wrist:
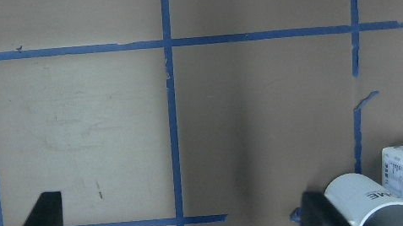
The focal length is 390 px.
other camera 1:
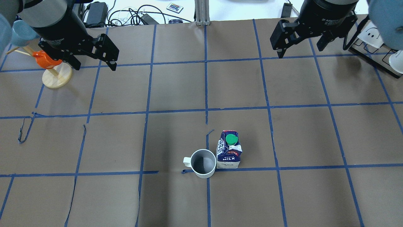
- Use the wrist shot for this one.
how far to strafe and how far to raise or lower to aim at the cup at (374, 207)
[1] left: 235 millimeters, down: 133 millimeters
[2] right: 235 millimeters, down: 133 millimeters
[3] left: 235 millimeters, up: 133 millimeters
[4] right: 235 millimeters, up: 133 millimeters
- [2] right: 235 millimeters, down: 133 millimeters
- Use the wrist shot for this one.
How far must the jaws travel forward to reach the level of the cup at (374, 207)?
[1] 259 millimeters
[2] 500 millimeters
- [1] 259 millimeters
